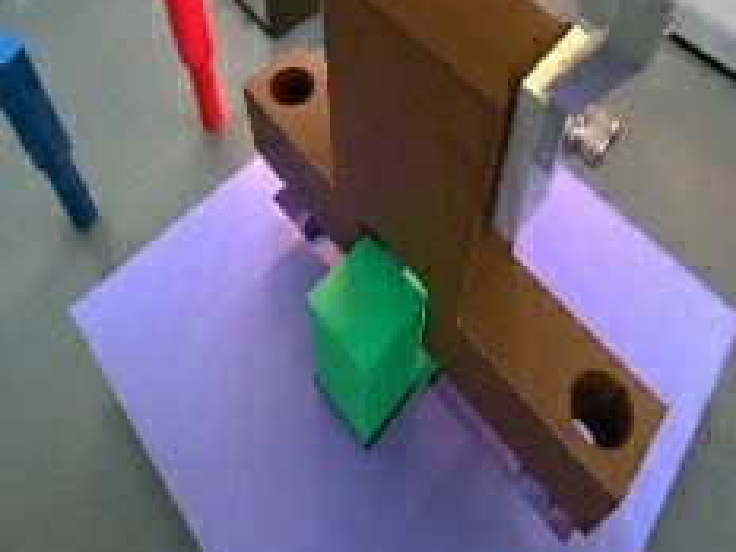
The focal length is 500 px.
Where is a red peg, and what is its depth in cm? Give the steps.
Position in the image: (188, 26)
Edges: (175, 40), (209, 32)
Size in pixels = sqrt((209 - 175)^2 + (40 - 32)^2) = 35 px
Actual size ≈ 2.0 cm
Depth = focal length * actual size / size in pixels = 500 * 2.0 / 35 = 28.6 cm
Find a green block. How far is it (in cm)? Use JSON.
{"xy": [369, 334], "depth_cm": 16.9}
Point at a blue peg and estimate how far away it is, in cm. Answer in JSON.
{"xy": [46, 128], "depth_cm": 26.1}
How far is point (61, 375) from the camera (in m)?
0.266
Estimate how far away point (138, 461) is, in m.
0.248
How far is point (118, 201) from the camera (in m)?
0.324
